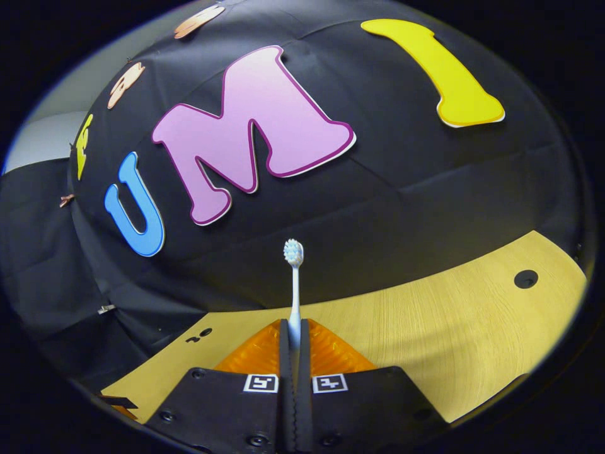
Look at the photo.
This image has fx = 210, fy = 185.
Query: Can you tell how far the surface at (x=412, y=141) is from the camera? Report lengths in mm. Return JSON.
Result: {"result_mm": 248}
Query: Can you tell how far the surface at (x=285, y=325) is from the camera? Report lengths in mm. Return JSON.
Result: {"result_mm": 121}
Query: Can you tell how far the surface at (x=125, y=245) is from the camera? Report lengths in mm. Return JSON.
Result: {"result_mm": 524}
